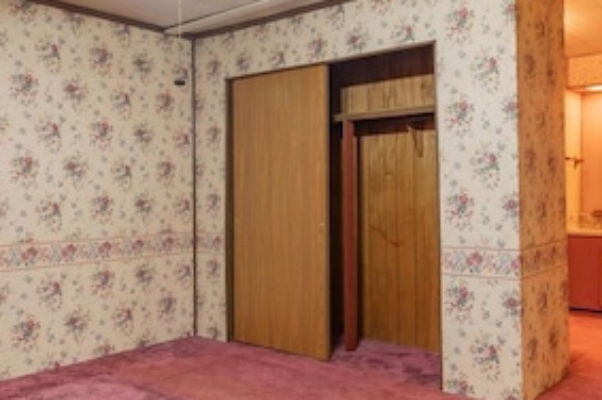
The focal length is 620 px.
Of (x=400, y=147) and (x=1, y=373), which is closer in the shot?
(x=1, y=373)

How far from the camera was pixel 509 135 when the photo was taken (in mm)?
3349

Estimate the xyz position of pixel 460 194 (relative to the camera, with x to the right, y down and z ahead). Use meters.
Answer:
(0.93, -0.03, 3.56)

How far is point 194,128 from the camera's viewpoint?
5168 millimetres

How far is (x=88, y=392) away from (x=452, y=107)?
2.71 meters

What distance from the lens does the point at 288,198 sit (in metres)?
4.60

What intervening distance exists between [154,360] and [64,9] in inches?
98.4

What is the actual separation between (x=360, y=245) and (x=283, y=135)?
1147 mm

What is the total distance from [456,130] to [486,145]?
21cm

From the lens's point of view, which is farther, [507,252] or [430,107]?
[430,107]

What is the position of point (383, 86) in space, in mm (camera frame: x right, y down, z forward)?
(644, -874, 4695)

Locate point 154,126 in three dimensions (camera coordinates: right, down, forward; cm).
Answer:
(-113, -57, 486)

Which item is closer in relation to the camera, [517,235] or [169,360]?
[517,235]

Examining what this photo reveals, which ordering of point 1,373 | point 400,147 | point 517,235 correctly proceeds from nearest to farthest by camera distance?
point 517,235 → point 1,373 → point 400,147

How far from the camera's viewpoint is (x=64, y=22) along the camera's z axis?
4318mm

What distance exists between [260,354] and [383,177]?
165 centimetres

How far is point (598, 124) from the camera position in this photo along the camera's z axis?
606 centimetres

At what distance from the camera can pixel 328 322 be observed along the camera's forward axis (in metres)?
4.41

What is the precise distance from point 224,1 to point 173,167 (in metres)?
1.42

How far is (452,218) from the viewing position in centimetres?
360

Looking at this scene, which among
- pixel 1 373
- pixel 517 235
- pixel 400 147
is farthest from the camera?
pixel 400 147

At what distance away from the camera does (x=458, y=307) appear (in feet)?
11.7

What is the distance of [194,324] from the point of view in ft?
17.0
